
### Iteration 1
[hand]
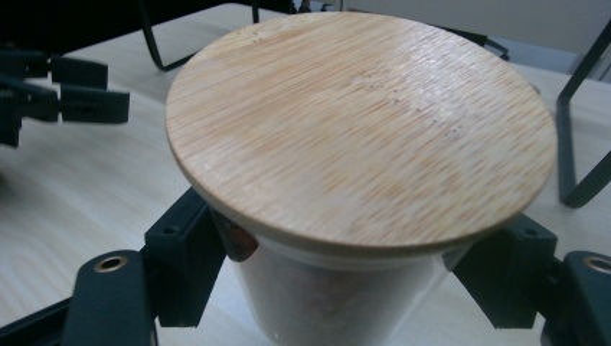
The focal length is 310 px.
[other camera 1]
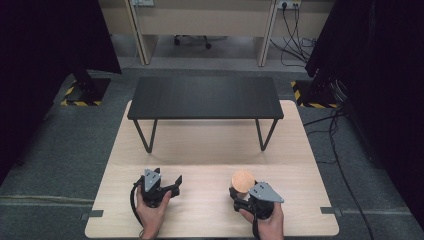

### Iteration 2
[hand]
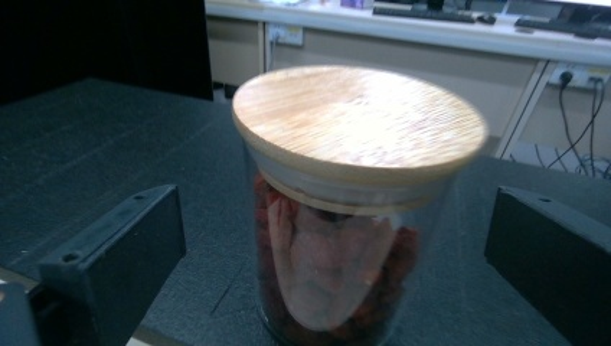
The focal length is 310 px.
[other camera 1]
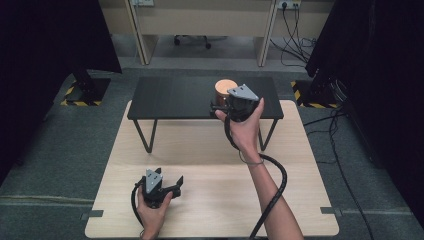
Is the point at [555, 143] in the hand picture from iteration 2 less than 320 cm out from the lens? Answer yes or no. yes
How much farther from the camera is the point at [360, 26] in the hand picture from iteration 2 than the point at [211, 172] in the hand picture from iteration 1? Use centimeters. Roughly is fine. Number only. 151
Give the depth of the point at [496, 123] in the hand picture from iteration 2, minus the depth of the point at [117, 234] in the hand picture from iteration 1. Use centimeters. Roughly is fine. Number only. 131
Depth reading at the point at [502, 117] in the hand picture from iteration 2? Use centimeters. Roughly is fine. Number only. 154
